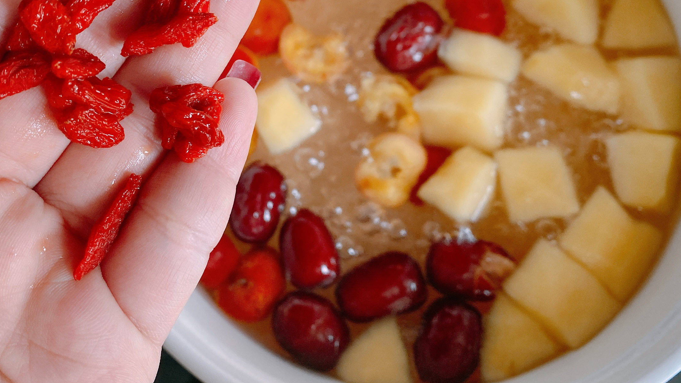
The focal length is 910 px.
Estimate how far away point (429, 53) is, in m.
0.21
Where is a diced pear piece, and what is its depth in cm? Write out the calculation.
Location: (561, 294)
Opposite edges: (521, 262), (601, 328)
Span in the image = √((601 - 521)² + (328 - 262)²) = 104 px
Physical span ≈ 2.2 cm
Distance from the camera = focal length · physical span / span in the image = 910 · 2.2 / 104 = 19.3 cm
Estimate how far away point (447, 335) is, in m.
0.19
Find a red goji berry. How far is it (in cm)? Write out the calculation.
Location: (108, 227)
Opposite edges: (76, 280), (138, 174)
Span in the image = √((138 - 76)² + (280 - 174)²) = 123 px
Physical span ≈ 2.2 cm
Distance from the camera = focal length · physical span / span in the image = 910 · 2.2 / 123 = 16.3 cm
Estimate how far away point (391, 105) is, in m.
0.21
